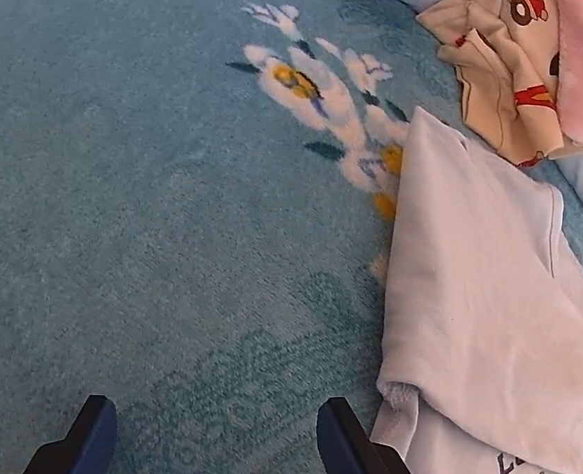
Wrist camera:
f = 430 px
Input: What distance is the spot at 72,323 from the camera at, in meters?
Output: 0.120 meters.
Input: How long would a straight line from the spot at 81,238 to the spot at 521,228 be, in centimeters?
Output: 23.9 centimeters.
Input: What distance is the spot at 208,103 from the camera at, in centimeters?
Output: 17.6 centimeters.
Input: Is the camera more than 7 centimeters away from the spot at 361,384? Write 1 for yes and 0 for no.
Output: 1
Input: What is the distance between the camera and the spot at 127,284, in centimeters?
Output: 13.2 centimeters.
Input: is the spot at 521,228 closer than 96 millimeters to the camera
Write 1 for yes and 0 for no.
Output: 0
